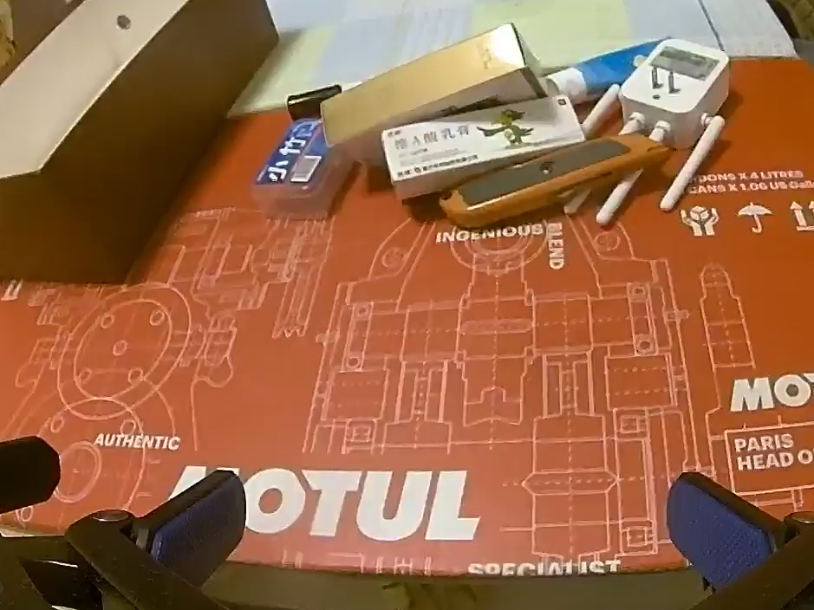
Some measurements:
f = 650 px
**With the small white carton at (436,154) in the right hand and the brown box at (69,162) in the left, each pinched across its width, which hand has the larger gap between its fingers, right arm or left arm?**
Left arm.

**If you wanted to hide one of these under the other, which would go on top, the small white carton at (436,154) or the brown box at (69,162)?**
The brown box.

